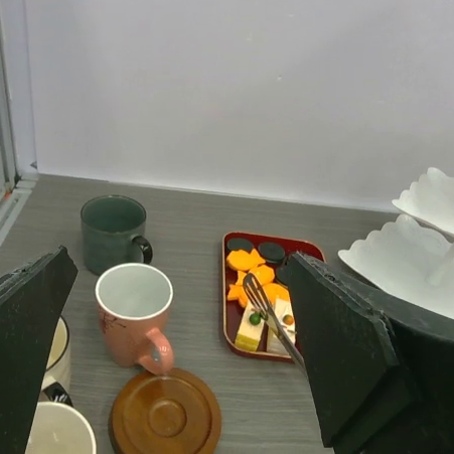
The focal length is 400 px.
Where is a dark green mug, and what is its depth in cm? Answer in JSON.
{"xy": [113, 219], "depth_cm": 58.7}
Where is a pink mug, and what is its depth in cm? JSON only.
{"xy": [133, 292], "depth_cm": 46.2}
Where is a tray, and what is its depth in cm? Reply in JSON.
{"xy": [232, 310], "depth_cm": 54.0}
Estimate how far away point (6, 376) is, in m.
0.099
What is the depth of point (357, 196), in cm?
83.3
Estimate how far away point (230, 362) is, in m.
0.477
